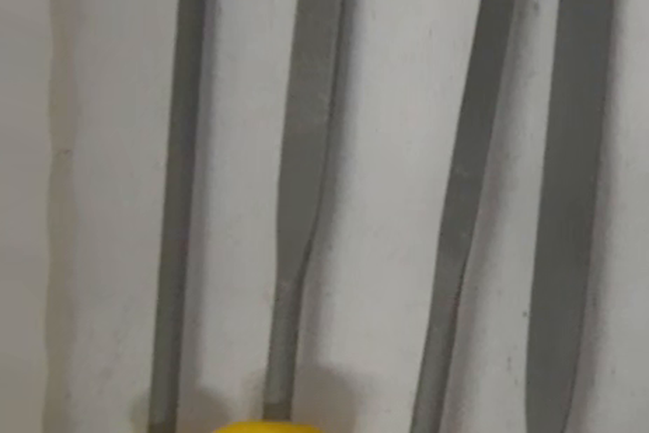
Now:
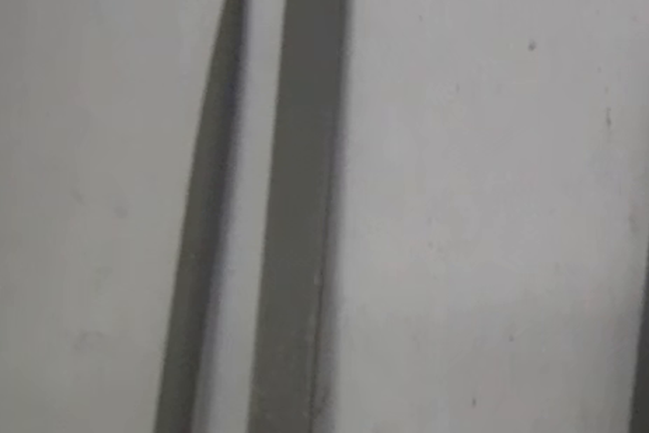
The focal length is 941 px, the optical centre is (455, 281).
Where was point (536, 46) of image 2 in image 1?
out of view
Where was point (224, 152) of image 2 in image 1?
out of view
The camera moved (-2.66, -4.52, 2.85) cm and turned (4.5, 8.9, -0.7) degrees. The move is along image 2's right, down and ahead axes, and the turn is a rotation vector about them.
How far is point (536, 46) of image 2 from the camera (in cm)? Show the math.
Same point in image 1: out of view, so can't triangulate
Depth by eye ≈ 11.0 cm
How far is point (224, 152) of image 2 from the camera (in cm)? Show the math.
Same point in image 1: out of view, so can't triangulate
Depth by eye ≈ 11.2 cm
